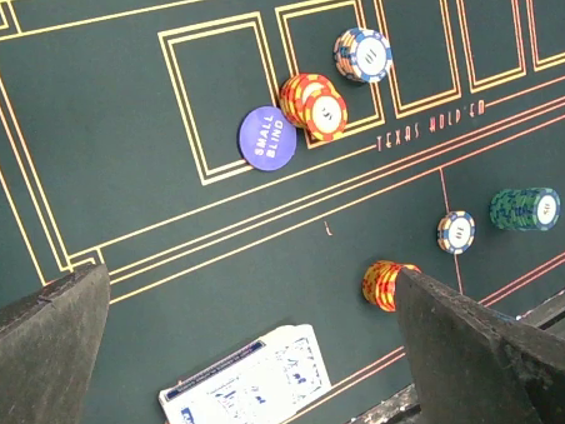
Find the distance between the point at (x=250, y=46) and the camera.
about 0.357m

Find the distance between the point at (x=190, y=399) and the camera.
about 0.345m

Find the distance between the point at (x=136, y=198) and the camera.
about 0.330m

Find the distance between the point at (x=153, y=55) and the camera.
about 0.325m

Find the distance between the point at (x=431, y=128) and the camera.
about 0.448m

Find the distance between the point at (x=84, y=80) and the camera.
about 0.306m

Could you estimate how far the point at (x=493, y=166) is from the camera?
about 0.492m

Kindly provide the distance between the point at (x=84, y=80) and the point at (x=431, y=128).
about 0.297m

